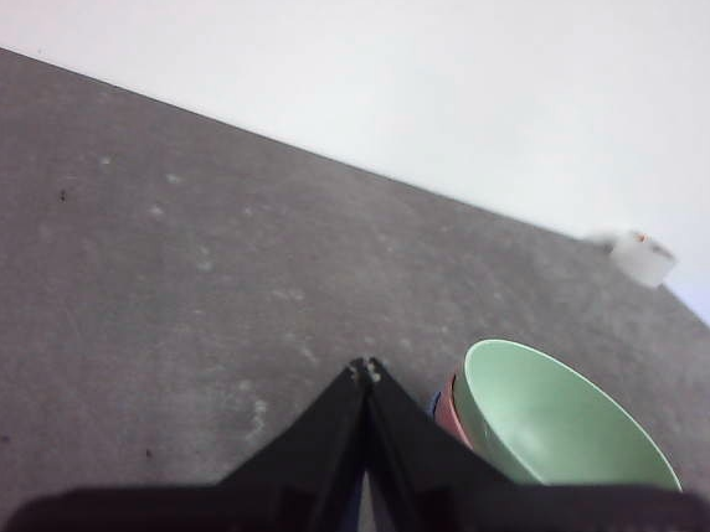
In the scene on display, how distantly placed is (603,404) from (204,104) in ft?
2.04

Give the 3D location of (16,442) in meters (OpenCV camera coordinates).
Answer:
(-0.179, 0.094, 0.303)

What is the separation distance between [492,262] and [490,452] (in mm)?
549

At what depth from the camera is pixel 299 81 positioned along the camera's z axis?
788 mm

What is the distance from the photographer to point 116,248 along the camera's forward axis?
467 millimetres

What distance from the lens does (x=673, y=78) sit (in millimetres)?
953

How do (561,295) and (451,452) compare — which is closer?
(451,452)

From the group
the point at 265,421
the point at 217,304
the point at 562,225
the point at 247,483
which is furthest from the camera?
the point at 562,225

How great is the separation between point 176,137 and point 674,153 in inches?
35.39

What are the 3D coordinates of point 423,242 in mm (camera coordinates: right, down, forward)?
(94, -32, 767)

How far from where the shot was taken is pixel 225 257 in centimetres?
52.8

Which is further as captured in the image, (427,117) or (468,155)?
(468,155)

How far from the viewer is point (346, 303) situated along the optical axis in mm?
558

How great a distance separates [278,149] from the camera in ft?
2.64

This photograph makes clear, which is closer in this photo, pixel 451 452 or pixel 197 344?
pixel 451 452

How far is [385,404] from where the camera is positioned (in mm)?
105

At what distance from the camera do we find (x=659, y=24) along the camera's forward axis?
2.896 feet

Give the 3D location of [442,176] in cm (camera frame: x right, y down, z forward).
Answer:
(14.9, -15.2, 95.3)

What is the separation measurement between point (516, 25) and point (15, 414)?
0.79 meters

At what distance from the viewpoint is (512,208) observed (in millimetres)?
1037

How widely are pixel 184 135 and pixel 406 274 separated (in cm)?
32.2

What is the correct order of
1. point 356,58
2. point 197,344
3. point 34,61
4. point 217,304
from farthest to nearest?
1. point 356,58
2. point 34,61
3. point 217,304
4. point 197,344

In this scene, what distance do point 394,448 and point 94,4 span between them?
73.7cm
